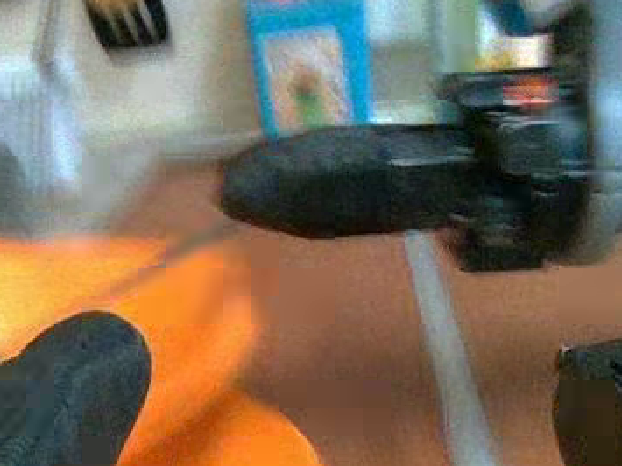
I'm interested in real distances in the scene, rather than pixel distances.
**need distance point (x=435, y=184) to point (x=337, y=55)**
16.8 in

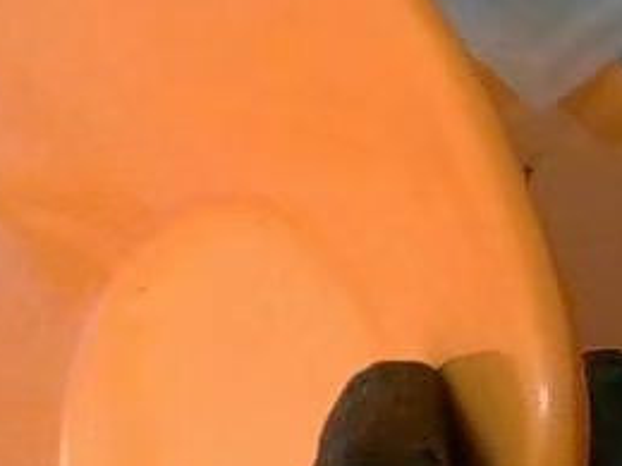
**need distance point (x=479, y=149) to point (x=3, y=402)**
5.9 in

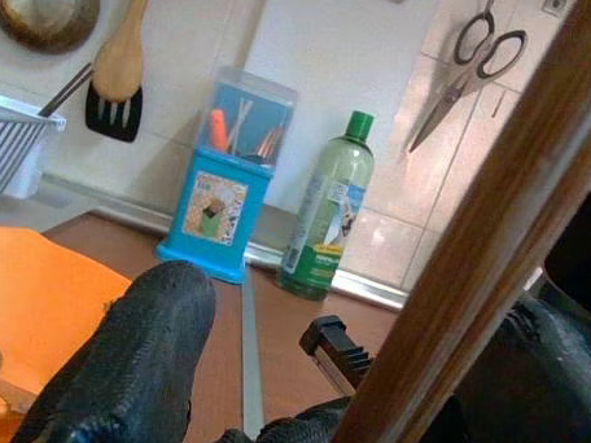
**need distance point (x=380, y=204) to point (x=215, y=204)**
11.0 in

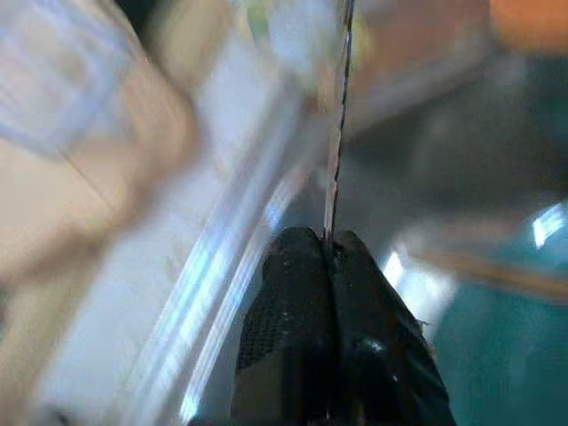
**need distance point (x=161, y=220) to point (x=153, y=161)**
2.6 in

